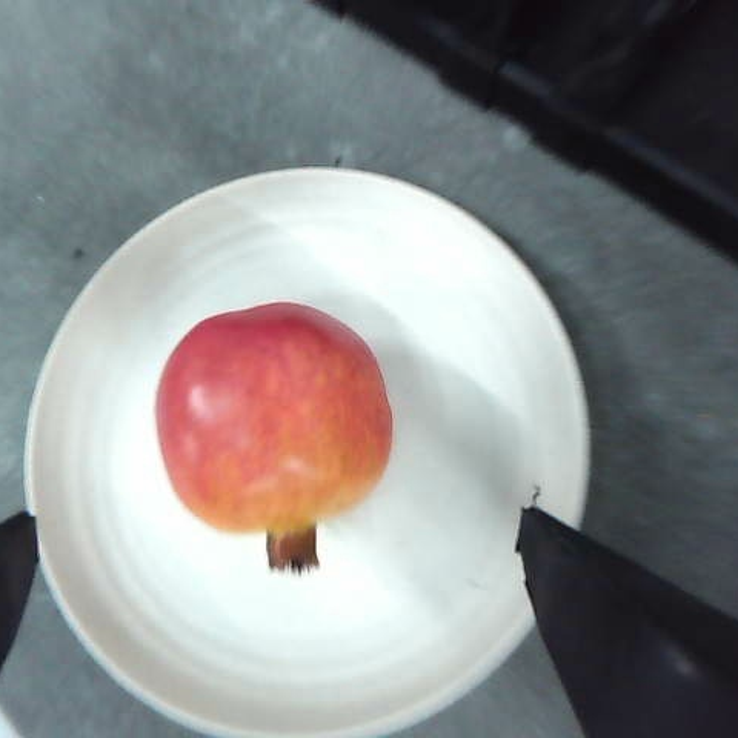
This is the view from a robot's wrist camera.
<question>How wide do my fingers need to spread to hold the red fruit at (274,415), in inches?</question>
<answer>approx. 2.9 in</answer>
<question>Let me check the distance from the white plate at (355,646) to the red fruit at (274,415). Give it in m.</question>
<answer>approx. 0.102 m</answer>
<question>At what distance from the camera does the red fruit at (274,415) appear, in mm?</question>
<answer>approx. 192 mm</answer>
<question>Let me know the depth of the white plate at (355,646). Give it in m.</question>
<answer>approx. 0.244 m</answer>
